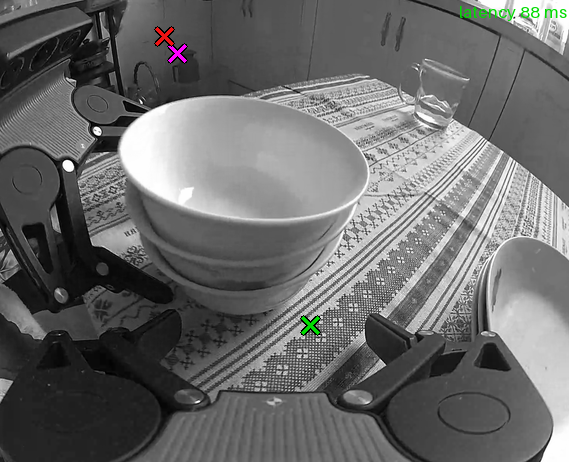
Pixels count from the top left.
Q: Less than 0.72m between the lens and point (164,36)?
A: no
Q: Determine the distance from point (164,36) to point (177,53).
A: about 0.151m
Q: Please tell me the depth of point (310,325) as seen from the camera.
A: about 0.159m
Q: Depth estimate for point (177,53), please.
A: about 1.433m
